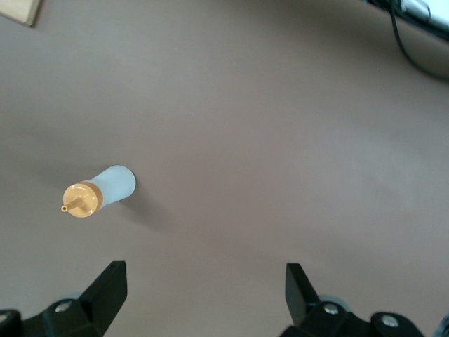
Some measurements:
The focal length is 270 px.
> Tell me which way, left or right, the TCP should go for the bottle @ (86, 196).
left
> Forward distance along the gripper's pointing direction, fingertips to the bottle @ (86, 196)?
approx. 9.9 inches
